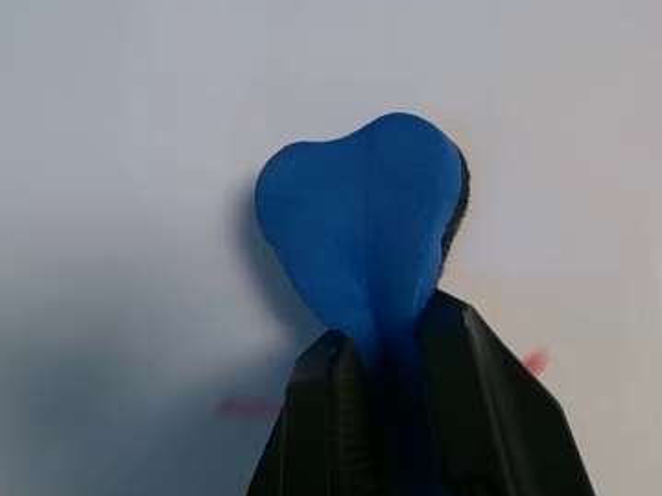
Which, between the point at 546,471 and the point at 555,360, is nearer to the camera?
the point at 546,471

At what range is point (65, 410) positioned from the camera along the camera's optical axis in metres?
0.192

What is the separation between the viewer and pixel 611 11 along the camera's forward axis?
160 mm

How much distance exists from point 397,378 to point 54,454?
0.115 m

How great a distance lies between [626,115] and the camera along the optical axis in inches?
6.27

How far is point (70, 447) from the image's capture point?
19.2 cm

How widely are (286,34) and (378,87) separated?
26mm

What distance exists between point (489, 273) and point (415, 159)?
0.152ft

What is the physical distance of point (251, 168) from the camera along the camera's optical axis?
178mm

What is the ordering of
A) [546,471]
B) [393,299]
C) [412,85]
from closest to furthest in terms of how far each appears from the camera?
[546,471]
[393,299]
[412,85]

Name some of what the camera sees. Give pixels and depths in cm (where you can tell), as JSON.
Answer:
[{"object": "eraser", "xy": [360, 225], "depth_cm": 13.1}, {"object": "whiteboard", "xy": [70, 56]}]

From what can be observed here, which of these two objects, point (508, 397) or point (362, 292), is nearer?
point (508, 397)

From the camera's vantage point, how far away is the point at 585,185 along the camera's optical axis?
0.161 m

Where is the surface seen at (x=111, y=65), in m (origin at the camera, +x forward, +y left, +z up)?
(0.185, 0.054, 0.045)

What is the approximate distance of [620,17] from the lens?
0.524 feet

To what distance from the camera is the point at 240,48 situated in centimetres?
17.8

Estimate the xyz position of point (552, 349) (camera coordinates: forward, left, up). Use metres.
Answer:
(0.164, -0.051, -0.023)

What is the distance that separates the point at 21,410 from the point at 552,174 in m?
0.148
